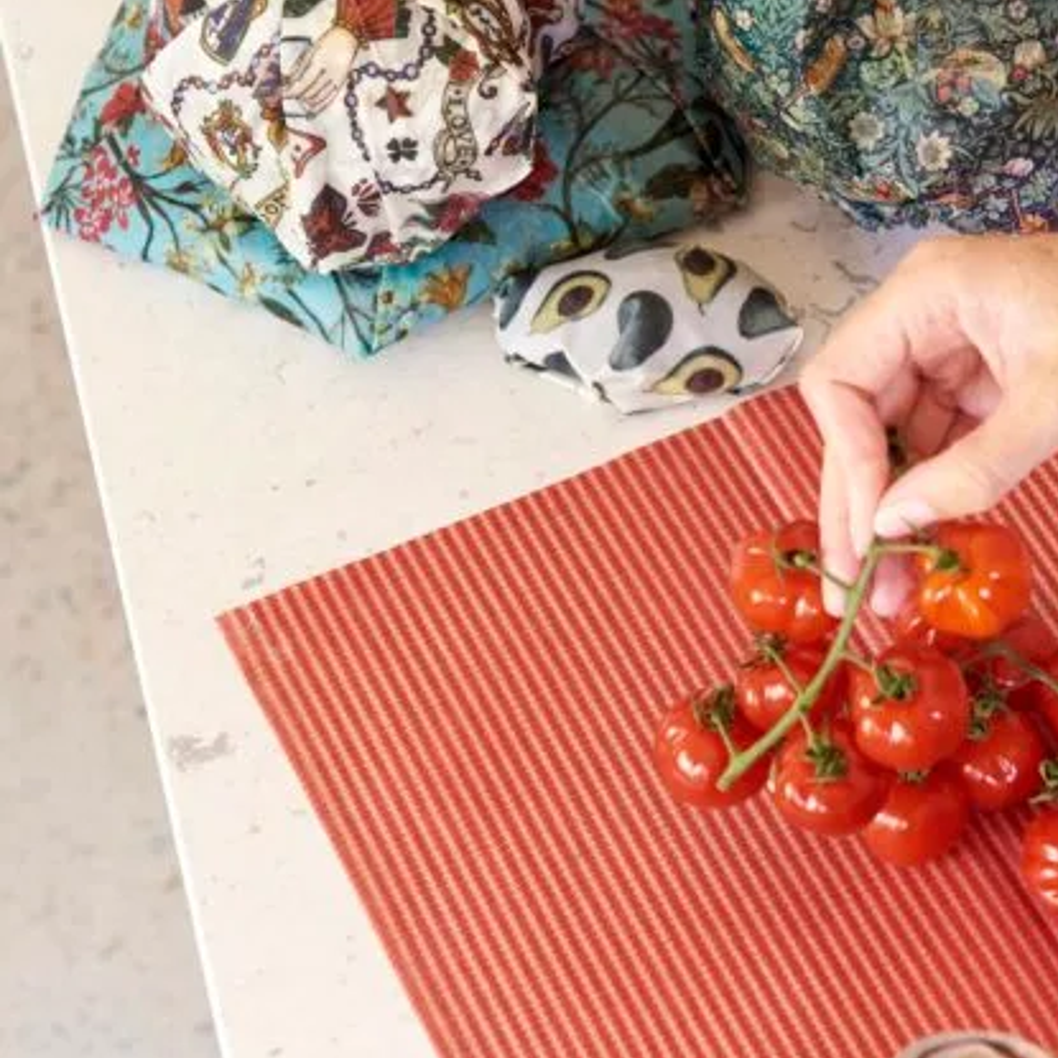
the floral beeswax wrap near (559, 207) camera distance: 1.24 m
